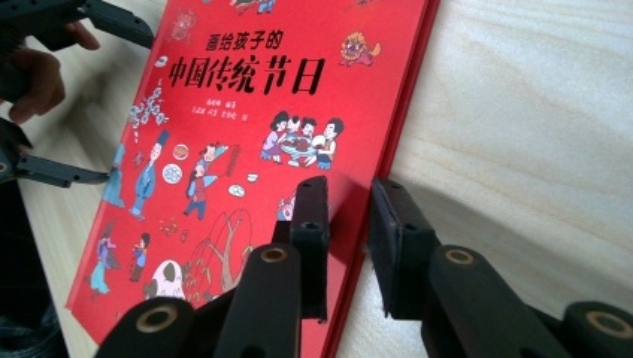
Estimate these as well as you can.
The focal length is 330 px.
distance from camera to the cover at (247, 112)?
14.2 centimetres

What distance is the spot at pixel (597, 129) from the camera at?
8.5 centimetres

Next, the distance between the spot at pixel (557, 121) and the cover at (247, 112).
11.1 centimetres

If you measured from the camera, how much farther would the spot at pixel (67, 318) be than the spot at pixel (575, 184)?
12.5 centimetres

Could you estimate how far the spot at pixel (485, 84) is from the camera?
10.3 centimetres

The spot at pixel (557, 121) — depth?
9.0 centimetres

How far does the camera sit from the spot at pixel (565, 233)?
8.5 centimetres

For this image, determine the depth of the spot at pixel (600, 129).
8.5 centimetres

